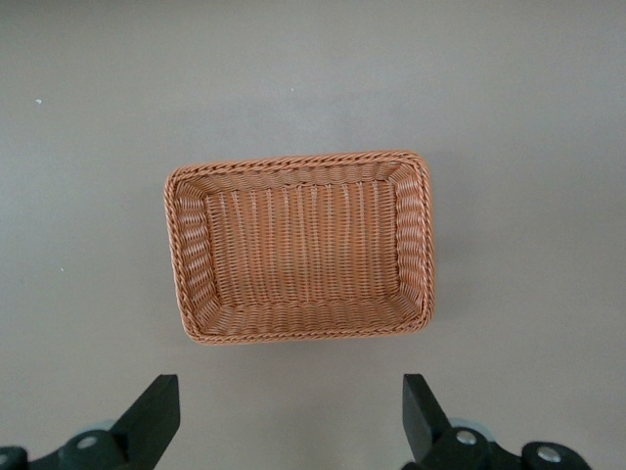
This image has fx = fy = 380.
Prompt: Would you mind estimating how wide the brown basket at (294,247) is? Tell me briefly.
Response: I'd say 9.4 inches.

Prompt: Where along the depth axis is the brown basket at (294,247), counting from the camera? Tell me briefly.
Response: Estimated at 21.8 inches.

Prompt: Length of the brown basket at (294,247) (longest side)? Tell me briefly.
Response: It comes to about 13.3 inches.

